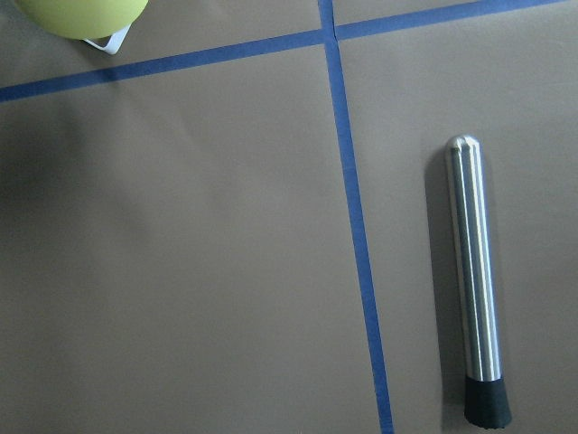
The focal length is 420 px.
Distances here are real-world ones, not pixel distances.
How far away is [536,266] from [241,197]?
0.223 m

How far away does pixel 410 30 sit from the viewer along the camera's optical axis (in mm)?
292

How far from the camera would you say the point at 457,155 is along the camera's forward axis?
0.285 m

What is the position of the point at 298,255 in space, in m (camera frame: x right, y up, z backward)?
(0.007, -0.027, -0.314)

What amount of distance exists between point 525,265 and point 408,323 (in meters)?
0.095

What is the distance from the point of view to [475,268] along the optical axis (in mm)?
293

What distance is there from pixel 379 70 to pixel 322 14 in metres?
0.055

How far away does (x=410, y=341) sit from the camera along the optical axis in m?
0.320

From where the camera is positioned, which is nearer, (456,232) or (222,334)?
(456,232)

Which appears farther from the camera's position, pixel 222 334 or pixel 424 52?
pixel 222 334

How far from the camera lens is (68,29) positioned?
0.685 feet

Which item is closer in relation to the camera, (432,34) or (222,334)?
(432,34)

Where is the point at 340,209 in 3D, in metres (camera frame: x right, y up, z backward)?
(0.037, 0.008, -0.309)

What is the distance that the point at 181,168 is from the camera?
1.012 ft

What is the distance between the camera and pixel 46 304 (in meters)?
0.324

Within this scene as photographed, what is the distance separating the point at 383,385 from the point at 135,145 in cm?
26.1

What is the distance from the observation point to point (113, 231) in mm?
316

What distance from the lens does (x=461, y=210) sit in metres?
0.291

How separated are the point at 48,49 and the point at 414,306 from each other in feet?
1.074

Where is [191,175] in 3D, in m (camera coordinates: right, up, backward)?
(-0.072, 0.032, -0.309)

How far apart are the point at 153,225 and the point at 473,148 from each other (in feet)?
0.768
